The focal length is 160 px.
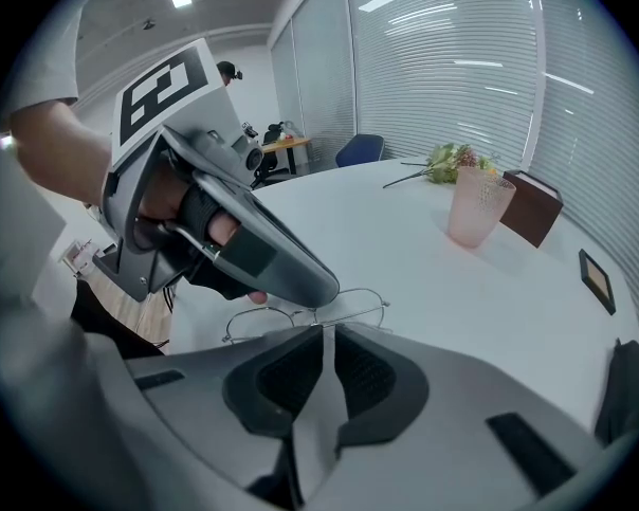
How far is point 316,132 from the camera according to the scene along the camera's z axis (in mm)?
1547

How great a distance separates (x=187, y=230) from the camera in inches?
2.85

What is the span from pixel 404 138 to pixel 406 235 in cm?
88.4

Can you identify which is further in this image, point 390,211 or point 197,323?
point 390,211

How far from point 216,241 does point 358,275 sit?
0.143 metres

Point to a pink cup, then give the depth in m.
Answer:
(475, 206), 0.138 m

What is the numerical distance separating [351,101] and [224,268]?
1447mm

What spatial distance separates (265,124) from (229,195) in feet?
10.845

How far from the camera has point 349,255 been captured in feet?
0.659

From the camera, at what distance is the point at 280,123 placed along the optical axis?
2.196 metres

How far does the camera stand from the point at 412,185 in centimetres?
34.7

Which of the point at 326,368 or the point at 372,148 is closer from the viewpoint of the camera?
the point at 326,368

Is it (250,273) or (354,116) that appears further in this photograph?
(354,116)

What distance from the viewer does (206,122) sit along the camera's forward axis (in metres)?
0.057

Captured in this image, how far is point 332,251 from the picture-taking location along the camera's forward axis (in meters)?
0.211

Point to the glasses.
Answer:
(351, 309)

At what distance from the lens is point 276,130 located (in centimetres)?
221.8

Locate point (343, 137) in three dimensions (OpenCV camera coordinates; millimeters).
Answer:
(199, -1042, 1198)

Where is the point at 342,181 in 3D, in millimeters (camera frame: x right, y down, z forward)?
(59, -197, 399)
